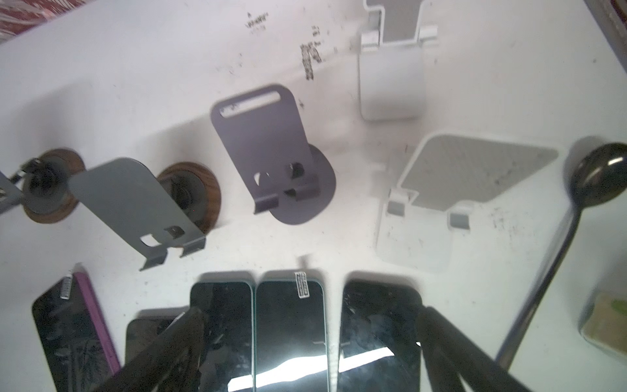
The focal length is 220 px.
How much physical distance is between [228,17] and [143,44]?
0.129 meters

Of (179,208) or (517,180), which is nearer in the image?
(517,180)

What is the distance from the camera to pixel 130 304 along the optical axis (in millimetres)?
252

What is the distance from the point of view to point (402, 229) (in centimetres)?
21.6

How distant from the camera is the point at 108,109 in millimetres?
300

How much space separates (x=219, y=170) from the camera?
26.0 centimetres

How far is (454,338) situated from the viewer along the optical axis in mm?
72

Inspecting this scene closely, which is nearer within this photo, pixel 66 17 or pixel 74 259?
pixel 74 259

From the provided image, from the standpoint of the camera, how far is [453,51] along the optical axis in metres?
0.238

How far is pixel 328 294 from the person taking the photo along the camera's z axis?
22.2 centimetres

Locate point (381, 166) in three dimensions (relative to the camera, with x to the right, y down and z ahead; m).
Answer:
(0.073, -0.025, 0.232)

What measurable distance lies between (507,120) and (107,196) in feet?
1.233

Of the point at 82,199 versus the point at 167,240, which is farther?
the point at 167,240

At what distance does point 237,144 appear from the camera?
15.6cm

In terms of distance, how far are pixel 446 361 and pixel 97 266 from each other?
363 millimetres

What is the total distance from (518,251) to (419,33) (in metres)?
0.206

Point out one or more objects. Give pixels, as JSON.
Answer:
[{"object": "black long-handled spoon", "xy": [597, 176]}]

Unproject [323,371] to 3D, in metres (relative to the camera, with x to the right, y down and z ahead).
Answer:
(0.010, 0.156, 0.204)
